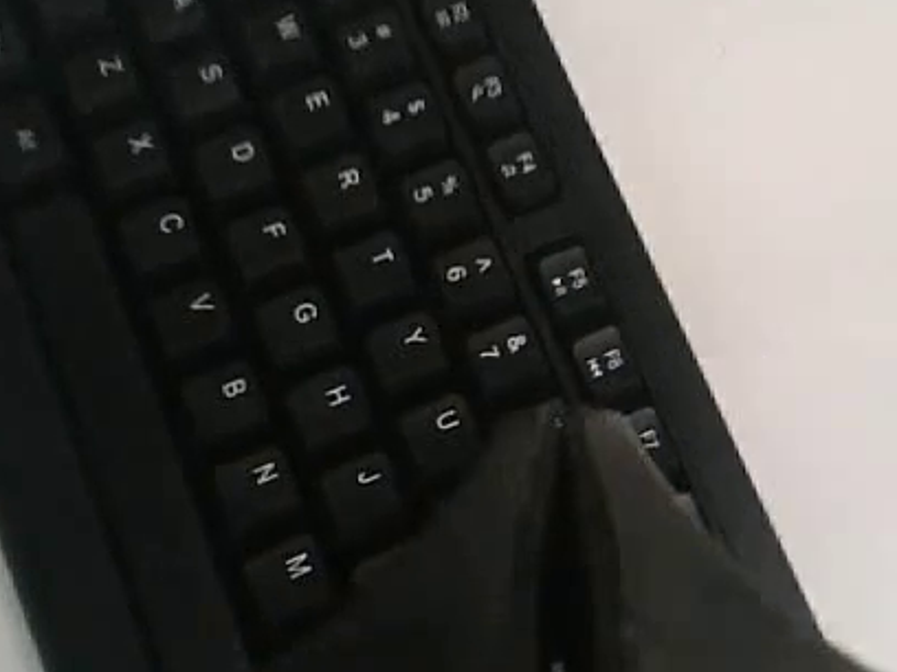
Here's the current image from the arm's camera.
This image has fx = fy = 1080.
1. Is the width of the key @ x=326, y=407 small enough for fingers that open to 1.2 inches?
(A) No
(B) Yes
B
2. The spot occupied by the key @ x=326, y=407 is where the keyboard @ x=264, y=209 needs to end up; what move in the camera's left/right, up/down and forward/back directions gets it there?
(A) 0.6 inches right / 1.6 inches up / 0.3 inches back
(B) 0.6 inches right / 1.6 inches down / 0.3 inches back
B
